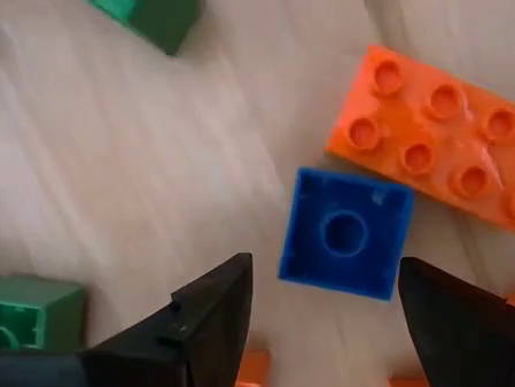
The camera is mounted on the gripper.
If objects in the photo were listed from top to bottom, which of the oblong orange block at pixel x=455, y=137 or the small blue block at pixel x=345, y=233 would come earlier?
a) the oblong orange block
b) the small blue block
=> a
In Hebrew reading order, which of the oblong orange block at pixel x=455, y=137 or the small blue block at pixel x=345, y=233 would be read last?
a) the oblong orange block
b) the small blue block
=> b
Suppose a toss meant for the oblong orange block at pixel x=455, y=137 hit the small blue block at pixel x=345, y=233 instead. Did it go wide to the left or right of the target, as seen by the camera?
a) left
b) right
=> a
